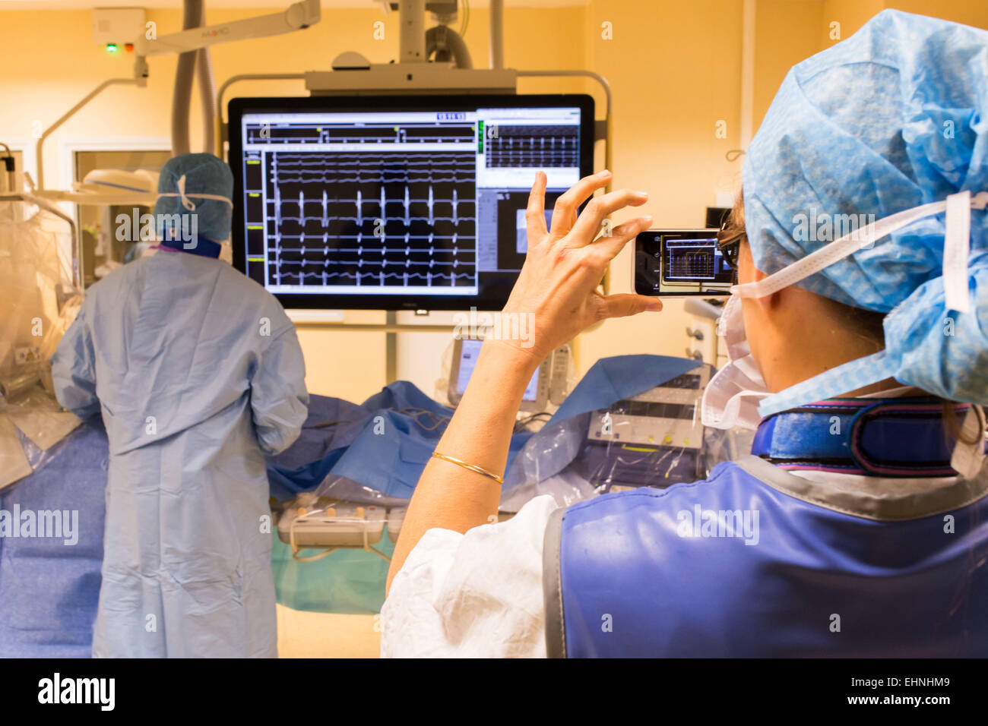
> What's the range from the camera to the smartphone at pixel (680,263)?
I'd estimate 885 mm.
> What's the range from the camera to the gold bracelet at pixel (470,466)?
I'd estimate 703 mm.
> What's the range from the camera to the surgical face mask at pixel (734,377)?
I'd estimate 841 mm.
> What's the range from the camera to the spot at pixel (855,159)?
I'd estimate 589 mm.
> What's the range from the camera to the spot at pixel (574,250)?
I'd estimate 736 mm.
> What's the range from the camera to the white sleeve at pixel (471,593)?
I'd estimate 621 mm.
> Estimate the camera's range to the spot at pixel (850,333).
The depth is 622 mm.
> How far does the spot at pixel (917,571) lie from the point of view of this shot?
I'd estimate 586 mm.
